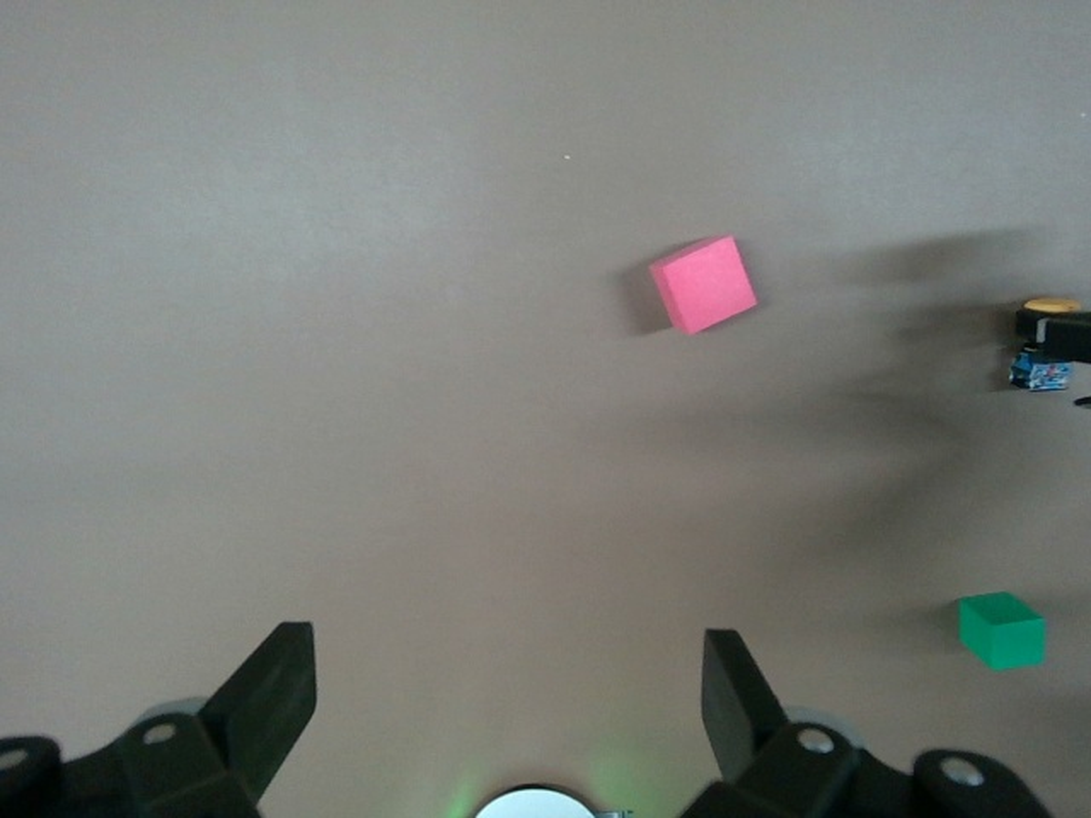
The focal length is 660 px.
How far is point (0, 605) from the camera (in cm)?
64.3
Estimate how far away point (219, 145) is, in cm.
54.5
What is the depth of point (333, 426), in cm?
60.5
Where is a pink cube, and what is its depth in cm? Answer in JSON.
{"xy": [703, 282], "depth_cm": 52.1}
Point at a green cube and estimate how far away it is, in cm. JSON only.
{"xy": [1001, 629], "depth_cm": 61.1}
